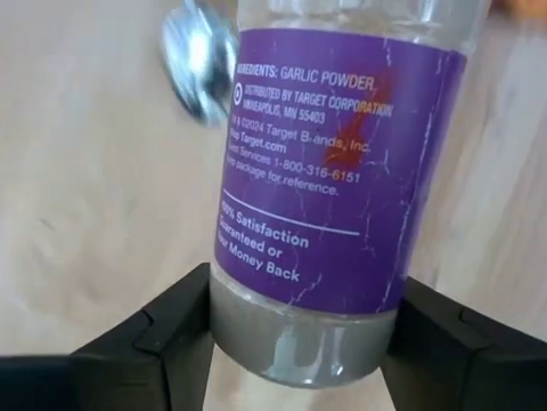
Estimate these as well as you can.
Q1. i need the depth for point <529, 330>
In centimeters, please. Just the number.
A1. 17.3

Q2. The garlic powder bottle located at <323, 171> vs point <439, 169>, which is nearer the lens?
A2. garlic powder bottle located at <323, 171>

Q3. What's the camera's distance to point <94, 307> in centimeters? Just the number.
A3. 19.2

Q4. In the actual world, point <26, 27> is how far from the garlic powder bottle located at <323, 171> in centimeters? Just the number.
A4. 20.8

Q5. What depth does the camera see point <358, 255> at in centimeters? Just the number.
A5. 7.0

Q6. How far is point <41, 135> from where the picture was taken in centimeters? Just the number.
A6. 19.1

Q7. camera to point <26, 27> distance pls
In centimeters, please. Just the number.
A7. 19.0

